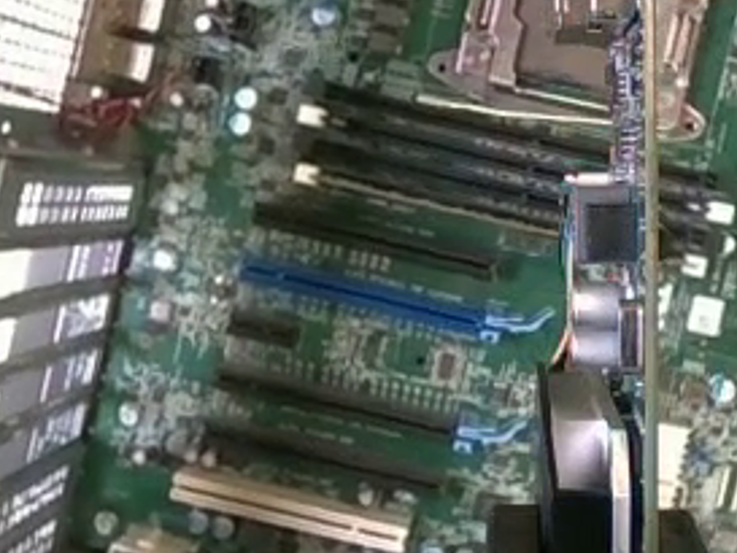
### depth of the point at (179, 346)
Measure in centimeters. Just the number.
40.6

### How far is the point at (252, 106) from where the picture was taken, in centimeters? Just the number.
39.3

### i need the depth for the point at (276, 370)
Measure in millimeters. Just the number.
400

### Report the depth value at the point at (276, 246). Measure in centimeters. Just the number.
39.7

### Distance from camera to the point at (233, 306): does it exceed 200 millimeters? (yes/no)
yes

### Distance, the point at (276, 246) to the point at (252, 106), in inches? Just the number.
2.0

